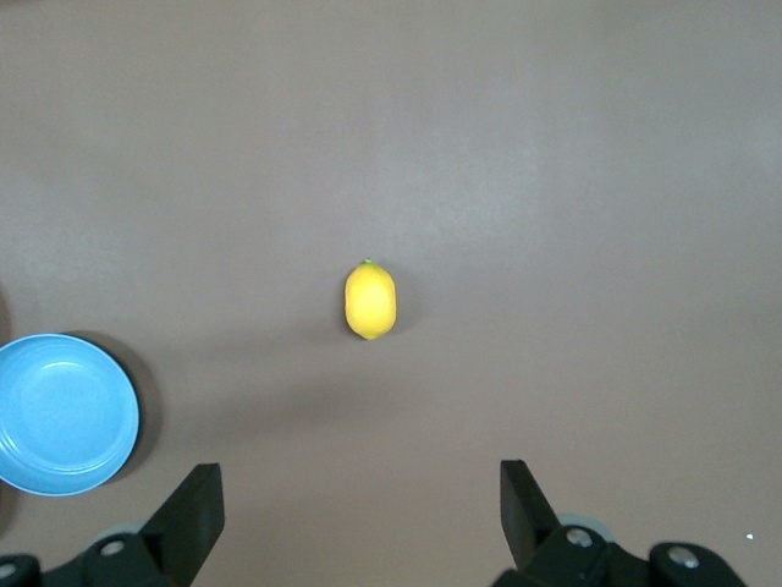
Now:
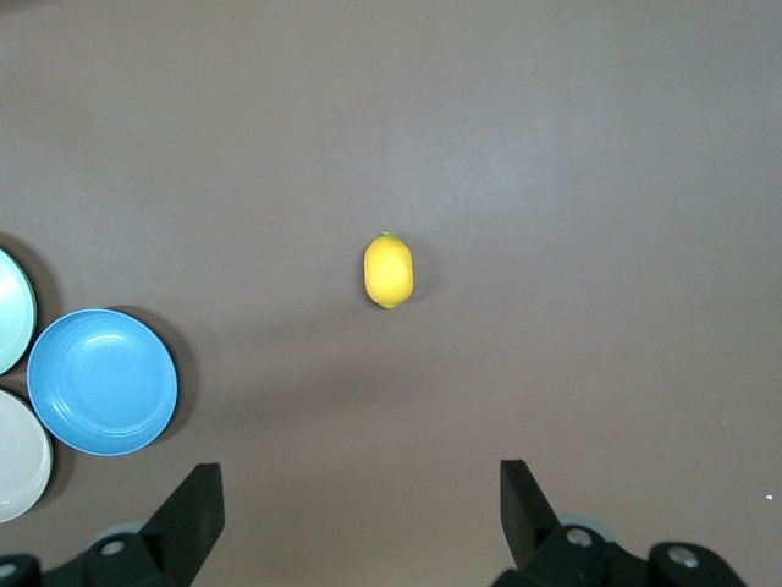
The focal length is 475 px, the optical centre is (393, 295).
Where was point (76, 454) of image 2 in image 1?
[19, 495]
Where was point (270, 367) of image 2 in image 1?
[242, 399]
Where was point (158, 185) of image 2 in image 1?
[127, 203]
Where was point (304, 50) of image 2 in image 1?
[289, 70]
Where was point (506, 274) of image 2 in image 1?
[491, 306]
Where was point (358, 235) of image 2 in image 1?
[339, 262]
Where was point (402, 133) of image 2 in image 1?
[388, 159]
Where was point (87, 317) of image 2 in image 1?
[40, 343]
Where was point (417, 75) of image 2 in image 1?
[404, 101]
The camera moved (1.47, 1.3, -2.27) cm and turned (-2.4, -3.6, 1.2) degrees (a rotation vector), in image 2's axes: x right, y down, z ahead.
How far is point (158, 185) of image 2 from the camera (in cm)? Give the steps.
Match in image 1: (127, 203)
Lens distortion: small
Without the rotation = (127, 203) rotated by (2.4, 3.6, -1.2) degrees = (161, 191)
Shift in y = 191 − 185 = 6 px, too small to triangulate
Estimated depth ≈ 60.1 cm
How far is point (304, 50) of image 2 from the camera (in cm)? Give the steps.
Match in image 1: (289, 70)
Lens distortion: small
Without the rotation = (289, 70) rotated by (2.4, 3.6, -1.2) degrees = (313, 50)
Shift in x = 313 − 304 = 9 px, too small to triangulate
Estimated depth ≈ 57.5 cm
